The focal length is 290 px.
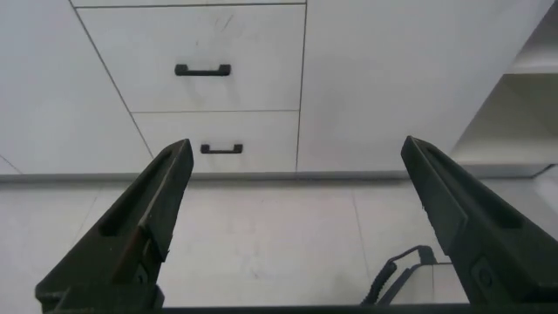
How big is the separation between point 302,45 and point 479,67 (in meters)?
0.347

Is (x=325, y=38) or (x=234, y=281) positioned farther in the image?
(x=234, y=281)

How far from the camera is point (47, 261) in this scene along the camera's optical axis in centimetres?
72.0

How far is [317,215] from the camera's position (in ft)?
2.624

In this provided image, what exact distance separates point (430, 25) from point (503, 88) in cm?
70.1

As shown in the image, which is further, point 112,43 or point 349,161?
point 349,161

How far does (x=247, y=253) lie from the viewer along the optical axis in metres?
0.735

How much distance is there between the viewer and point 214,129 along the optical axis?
2.148 feet

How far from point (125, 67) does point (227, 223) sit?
45.5 cm

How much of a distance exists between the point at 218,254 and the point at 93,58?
1.690ft

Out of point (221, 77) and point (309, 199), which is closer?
point (221, 77)

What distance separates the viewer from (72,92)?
0.579m

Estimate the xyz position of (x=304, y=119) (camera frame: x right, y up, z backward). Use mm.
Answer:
(61, 90, -632)

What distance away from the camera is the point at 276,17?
463mm

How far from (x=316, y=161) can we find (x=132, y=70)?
46.3 cm

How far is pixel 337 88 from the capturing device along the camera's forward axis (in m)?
0.570

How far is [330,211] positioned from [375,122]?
29.5 centimetres

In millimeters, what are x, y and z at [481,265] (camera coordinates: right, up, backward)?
(57, -29, -78)

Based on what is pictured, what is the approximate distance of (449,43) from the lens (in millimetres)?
497

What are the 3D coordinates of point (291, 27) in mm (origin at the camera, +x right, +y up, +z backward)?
(24, 224, -477)

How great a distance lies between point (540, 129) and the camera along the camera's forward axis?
0.837m
